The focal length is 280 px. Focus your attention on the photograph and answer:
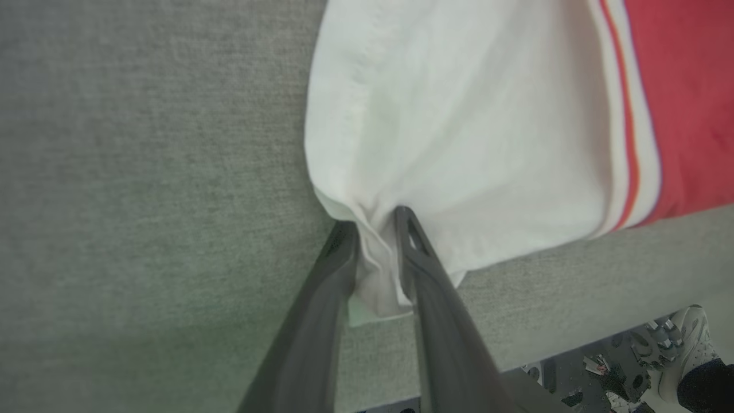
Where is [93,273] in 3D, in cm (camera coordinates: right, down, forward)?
(-6.9, 2.0, 6.8)

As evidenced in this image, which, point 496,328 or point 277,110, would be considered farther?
point 496,328

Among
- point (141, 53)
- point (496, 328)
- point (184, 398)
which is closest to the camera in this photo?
point (141, 53)

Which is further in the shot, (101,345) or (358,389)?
(358,389)

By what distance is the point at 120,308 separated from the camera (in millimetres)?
72

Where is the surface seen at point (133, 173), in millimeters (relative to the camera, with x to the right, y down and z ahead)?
(-55, -6, 65)

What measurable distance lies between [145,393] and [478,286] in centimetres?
11.3

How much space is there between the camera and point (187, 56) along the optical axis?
0.063m

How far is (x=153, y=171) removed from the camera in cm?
6.6

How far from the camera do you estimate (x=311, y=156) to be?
0.074 m

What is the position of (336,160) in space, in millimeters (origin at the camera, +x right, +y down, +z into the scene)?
(-9, -11, 81)

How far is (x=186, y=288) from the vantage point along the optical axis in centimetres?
7.5

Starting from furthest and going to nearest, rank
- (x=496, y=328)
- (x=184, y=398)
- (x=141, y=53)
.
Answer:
(x=496, y=328) → (x=184, y=398) → (x=141, y=53)

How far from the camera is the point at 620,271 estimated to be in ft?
0.387

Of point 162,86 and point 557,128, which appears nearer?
point 162,86

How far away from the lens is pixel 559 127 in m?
0.095

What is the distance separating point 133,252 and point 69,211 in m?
0.017

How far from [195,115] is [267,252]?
0.039 metres

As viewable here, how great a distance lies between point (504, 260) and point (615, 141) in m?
0.056

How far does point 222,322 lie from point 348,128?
67mm

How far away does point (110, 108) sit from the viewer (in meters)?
0.061

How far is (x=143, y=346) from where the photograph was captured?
0.076m

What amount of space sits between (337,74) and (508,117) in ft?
0.190
